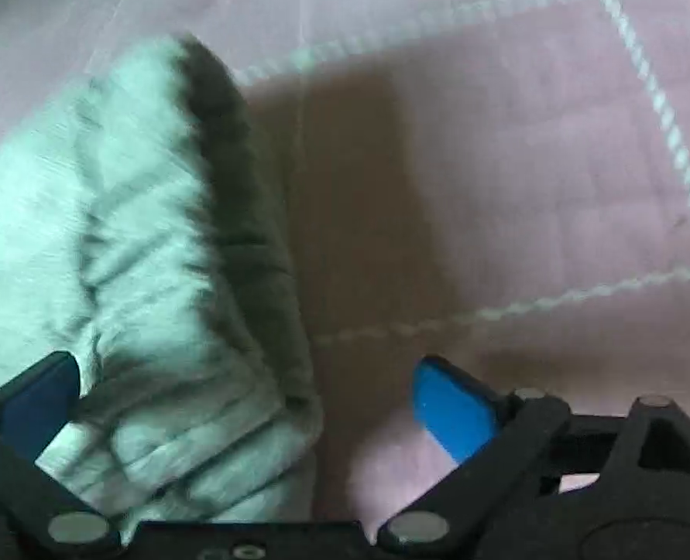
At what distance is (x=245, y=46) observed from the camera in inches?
12.37

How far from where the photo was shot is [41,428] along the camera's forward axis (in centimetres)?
10.9

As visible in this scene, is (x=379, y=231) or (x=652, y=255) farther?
(x=379, y=231)

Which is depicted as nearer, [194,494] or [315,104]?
[194,494]

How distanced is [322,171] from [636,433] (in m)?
0.178

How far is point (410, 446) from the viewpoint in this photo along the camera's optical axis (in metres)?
0.163

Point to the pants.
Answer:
(111, 275)

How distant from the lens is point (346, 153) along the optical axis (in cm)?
23.6

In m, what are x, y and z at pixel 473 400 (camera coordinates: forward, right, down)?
(0.111, 0.026, 0.024)

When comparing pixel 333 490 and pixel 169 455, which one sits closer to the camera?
pixel 169 455

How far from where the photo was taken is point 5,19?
571 millimetres

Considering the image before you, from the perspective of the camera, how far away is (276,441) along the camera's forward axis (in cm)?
13.5

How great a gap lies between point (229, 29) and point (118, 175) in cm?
20.1

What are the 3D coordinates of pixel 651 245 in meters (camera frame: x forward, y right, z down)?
(0.171, 0.102, -0.009)

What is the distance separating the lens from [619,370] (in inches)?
6.02

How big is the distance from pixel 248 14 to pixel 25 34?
0.324 metres

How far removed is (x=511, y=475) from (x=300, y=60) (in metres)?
0.259

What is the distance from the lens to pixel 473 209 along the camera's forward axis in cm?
20.1
